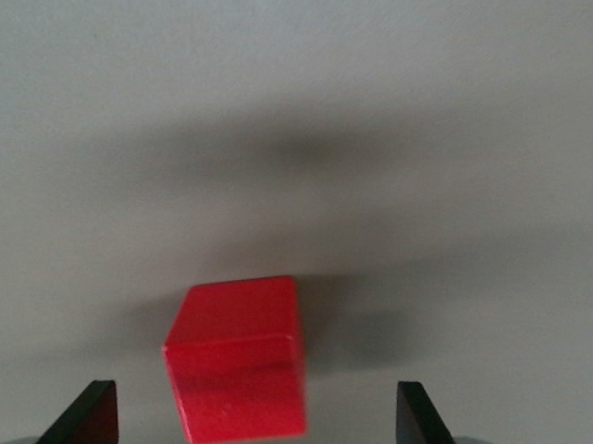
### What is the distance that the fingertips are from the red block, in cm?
approx 2.5 centimetres

